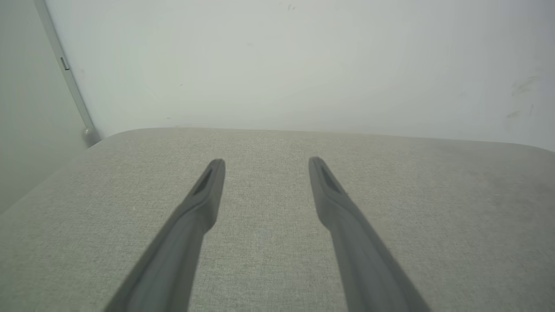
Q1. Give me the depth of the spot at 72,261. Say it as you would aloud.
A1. Twenty centimetres

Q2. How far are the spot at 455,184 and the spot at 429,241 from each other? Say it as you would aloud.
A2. Fourteen centimetres

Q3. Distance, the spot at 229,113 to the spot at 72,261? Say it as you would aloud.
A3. Fifty-four centimetres

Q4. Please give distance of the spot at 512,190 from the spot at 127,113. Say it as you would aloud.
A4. Ninety-eight centimetres

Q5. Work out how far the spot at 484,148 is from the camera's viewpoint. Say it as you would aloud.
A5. Forty-five centimetres

